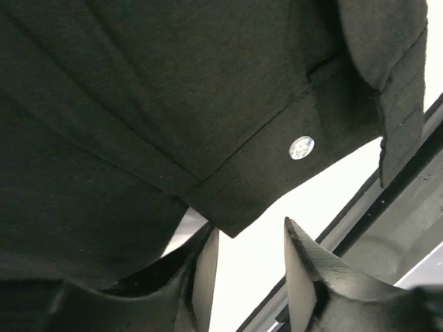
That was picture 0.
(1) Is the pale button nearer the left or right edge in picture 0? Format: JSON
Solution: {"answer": "right"}
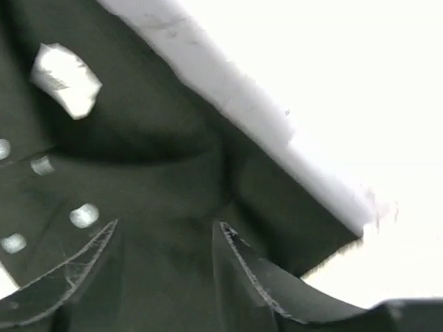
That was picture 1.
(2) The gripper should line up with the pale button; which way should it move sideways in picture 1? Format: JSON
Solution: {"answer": "left"}
